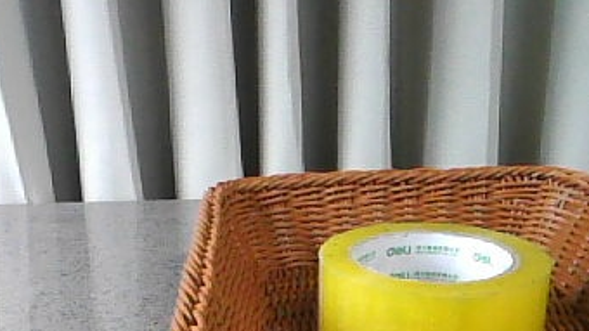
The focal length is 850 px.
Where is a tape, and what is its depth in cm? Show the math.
Pixel: (433, 307)
Endpoints: (319, 308), (544, 308)
Size in pixels = 544 - 319 = 225 px
Real size ≈ 10.6 cm
Distance = focal length · real size / size in pixels = 850 · 10.6 / 225 = 40.0 cm
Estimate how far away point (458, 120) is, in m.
0.75
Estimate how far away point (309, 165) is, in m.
0.78
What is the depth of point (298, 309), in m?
0.50
